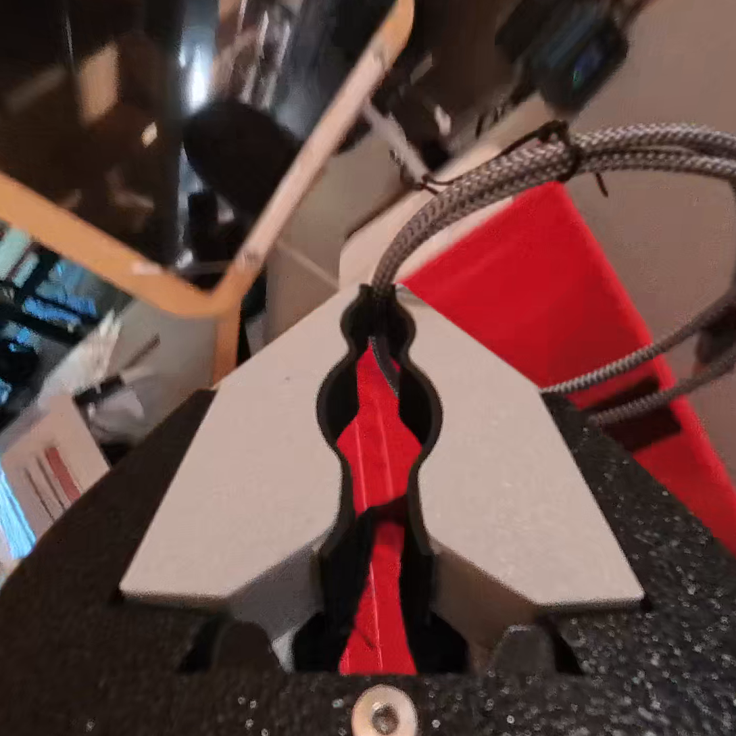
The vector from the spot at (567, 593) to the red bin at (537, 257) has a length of 0.342 meters.
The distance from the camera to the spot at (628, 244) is 0.395 meters.
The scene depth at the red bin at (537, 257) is 0.377 meters.
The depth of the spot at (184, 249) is 0.438 meters.
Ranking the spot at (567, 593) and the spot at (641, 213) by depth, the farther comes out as the spot at (641, 213).
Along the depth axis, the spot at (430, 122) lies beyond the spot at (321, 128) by 0.213 meters.
